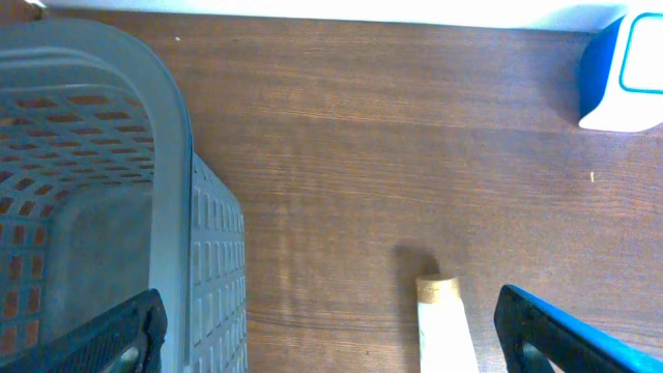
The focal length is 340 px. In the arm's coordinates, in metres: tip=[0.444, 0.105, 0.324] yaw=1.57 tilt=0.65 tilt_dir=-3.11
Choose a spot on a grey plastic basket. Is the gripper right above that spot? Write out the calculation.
Grey plastic basket: at (122, 221)
Going straight down, the gripper lands at: (338, 265)
Gap right in the image ~ -0.277 m
Gap up in the image ~ 0.051 m
Image right, in the arm's axes = (cos(yaw), sin(yaw)) = (cos(1.57), sin(1.57)) = (0.001, 1.000)
Image up, in the arm's axes = (-sin(yaw), cos(yaw)) = (-1.000, 0.001)
Move = gap right * image right + gap up * image up = -0.277 * (0.001, 1.000) + 0.051 * (-1.000, 0.001) = (-0.051, -0.277) m
Goal = tip + move = (0.444, 0.105) + (-0.051, -0.277) = (0.393, -0.172) m
Length of the move = sqrt((-0.051)**2 + (-0.277)**2) = 0.282 m
Lined up (within 0.02 m)? 0.282 >= 0.02, so no
